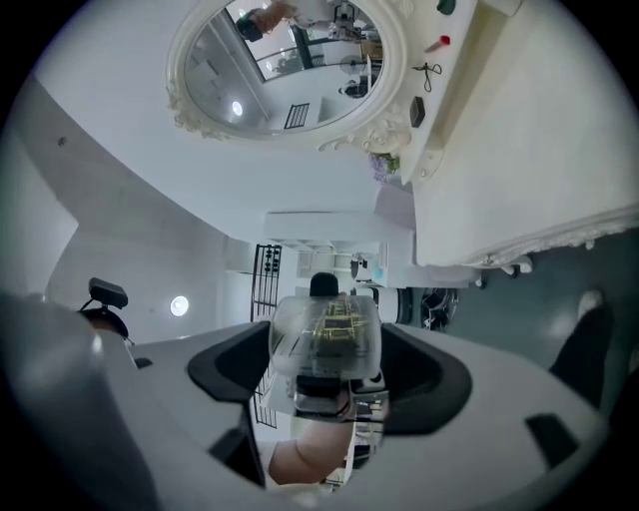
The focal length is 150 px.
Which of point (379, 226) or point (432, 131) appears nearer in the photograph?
point (432, 131)

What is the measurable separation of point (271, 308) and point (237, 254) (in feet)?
6.082

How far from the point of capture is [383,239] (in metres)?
1.105

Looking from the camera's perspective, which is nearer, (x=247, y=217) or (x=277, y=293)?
(x=247, y=217)

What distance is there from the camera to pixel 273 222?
1292mm

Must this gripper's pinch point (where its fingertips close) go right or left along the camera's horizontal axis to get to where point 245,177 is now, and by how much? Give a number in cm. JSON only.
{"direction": "left", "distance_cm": 42.4}

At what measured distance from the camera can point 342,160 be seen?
22.92 inches

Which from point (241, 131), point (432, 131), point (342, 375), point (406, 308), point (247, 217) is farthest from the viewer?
point (406, 308)

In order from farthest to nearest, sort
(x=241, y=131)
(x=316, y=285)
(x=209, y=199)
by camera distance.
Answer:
(x=209, y=199), (x=241, y=131), (x=316, y=285)

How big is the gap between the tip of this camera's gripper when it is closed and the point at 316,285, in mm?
36

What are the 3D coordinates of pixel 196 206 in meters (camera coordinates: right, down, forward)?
(-1.214, -0.453, 1.169)

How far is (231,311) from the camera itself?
372.7 centimetres

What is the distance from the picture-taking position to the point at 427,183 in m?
0.430

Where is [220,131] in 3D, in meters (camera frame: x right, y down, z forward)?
(-0.360, -0.429, 0.383)

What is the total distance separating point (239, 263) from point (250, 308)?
1.285 metres

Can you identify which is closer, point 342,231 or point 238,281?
point 342,231

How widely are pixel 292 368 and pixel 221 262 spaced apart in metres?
4.635

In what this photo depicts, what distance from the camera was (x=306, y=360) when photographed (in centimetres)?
7.5

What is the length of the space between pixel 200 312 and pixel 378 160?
179.78 inches

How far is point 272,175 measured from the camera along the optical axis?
0.725m

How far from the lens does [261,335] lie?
7.5 cm

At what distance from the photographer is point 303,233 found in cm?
123.3

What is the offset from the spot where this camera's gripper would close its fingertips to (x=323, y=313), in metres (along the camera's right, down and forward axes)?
(0.008, -0.016, -0.019)

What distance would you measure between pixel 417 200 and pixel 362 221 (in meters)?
0.628

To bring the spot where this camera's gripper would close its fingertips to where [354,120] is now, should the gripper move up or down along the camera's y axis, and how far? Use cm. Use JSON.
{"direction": "up", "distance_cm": 44.3}

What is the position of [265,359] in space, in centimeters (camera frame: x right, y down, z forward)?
(-3.5, 6.5, 7.7)
